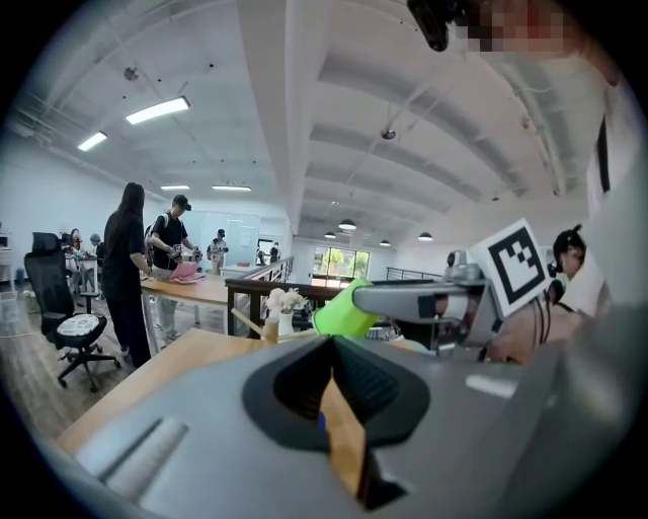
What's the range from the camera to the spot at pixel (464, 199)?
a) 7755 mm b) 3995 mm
b)
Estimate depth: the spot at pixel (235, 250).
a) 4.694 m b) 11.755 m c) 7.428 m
a)
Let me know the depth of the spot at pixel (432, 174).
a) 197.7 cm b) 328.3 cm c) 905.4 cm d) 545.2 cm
b)
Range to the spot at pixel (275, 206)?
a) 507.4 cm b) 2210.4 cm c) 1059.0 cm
a)
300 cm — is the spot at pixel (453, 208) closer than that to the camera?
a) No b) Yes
a)
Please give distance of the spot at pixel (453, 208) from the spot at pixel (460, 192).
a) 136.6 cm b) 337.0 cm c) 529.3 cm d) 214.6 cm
a)
